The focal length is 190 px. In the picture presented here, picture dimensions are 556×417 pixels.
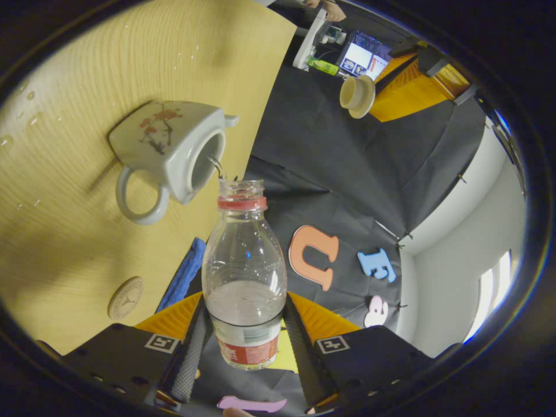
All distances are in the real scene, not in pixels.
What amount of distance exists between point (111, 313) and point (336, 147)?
3.933ft

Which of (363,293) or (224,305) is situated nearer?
(224,305)

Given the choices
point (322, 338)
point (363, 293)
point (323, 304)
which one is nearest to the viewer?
point (322, 338)

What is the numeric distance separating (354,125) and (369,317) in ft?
4.14

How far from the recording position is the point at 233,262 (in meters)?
0.10

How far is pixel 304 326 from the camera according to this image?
0.273 feet

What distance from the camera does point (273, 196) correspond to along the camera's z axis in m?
1.02

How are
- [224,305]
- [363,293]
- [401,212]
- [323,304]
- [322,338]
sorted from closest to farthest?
[322,338] < [224,305] < [323,304] < [363,293] < [401,212]

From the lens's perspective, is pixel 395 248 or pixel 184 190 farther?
pixel 395 248

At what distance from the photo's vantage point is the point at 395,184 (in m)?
1.11

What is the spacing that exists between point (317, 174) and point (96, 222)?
1144mm

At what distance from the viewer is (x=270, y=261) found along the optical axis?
104 millimetres

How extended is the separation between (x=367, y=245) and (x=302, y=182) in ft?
2.17

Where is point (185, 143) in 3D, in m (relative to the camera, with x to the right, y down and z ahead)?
(-0.052, -0.044, 0.092)

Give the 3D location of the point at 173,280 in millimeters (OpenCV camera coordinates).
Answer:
(-300, 243, 446)

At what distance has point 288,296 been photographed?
123mm

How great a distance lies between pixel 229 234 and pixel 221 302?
0.05 meters

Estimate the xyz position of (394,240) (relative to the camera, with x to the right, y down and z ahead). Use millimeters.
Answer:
(1058, 310, 1417)

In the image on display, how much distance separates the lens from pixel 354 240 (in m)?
1.13

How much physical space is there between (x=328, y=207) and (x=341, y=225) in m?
0.15

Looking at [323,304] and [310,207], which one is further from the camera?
[310,207]

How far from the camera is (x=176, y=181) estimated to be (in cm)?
10.1

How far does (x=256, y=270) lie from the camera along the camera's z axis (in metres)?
0.10
